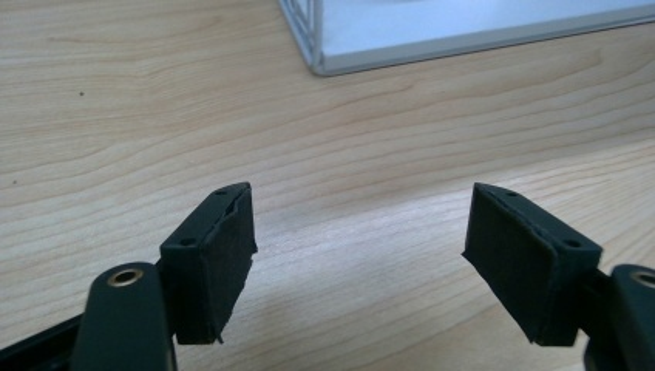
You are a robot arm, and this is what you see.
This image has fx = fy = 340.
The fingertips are 2.5 cm off the table.
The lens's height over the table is 12.4 cm.
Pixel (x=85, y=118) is 0.0 cm above the table.
